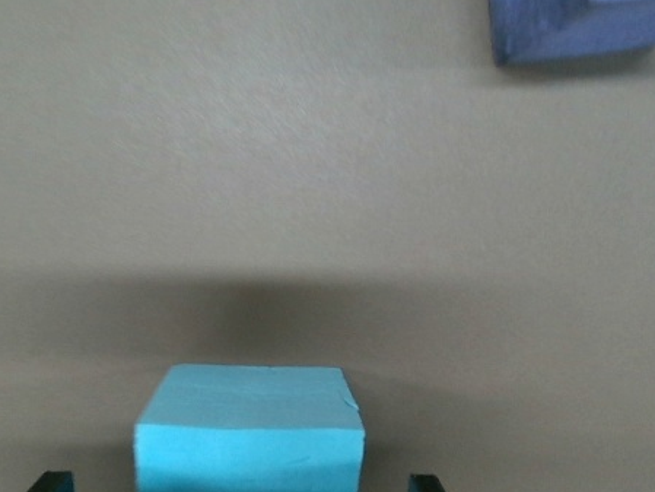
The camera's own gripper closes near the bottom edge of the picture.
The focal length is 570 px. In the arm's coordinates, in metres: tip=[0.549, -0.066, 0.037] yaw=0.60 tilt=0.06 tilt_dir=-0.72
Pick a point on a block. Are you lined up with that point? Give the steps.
Block: pixel (247, 450)
Where the gripper would land: (243, 487)
Error right in the picture ~ 0.002 m
Error up in the picture ~ 0.018 m
Picture right, in the arm's axes = (cos(yaw), sin(yaw)) = (cos(0.60), sin(0.60)) = (0.825, 0.565)
Picture up, in the arm's axes = (-sin(yaw), cos(yaw)) = (-0.565, 0.825)
Move = error right * picture right + error up * picture up = 0.002 * (0.825, 0.565) + 0.018 * (-0.565, 0.825) = (-0.009, 0.016) m
New position = tip + move = (0.549, -0.066) + (-0.009, 0.016) = (0.540, -0.050) m
Length of the move = sqrt((-0.009)**2 + 0.016**2) = 0.018 m
Lined up (within 0.02 m)? 0.018 < 0.02, so yes
